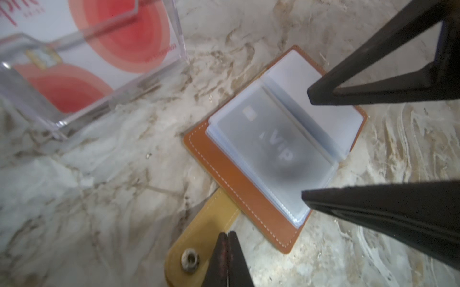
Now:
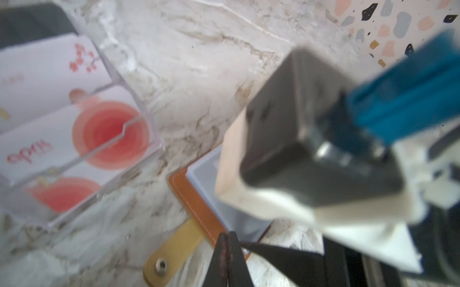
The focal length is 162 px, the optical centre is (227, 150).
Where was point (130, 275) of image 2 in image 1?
[152, 196]
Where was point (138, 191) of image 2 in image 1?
[158, 106]
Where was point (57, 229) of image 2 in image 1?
[65, 136]
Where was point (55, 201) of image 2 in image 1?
[57, 96]
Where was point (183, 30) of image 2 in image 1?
out of view
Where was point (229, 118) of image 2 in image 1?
[267, 36]
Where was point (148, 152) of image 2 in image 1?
[169, 60]
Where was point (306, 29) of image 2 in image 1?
out of view
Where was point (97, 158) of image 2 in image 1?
[104, 46]
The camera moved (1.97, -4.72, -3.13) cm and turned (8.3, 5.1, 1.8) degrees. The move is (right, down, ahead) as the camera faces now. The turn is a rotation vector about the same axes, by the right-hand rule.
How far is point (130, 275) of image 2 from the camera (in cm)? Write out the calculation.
In image 1: (152, 196)
Lens distortion: small, but non-square pixels can throw off triangulation
Estimated depth: about 12.7 cm
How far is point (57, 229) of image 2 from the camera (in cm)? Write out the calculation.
In image 1: (65, 136)
Lens distortion: small, but non-square pixels can throw off triangulation
Estimated depth: about 12.5 cm
